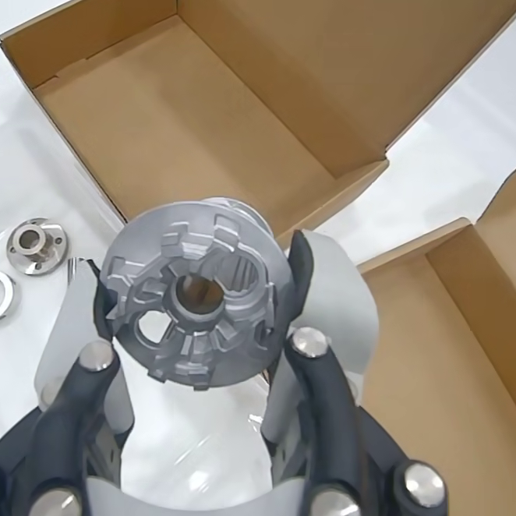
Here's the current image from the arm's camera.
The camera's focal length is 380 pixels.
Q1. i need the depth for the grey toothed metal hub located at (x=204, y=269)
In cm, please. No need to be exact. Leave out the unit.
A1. 11

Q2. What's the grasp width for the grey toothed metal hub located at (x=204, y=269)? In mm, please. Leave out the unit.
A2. 55

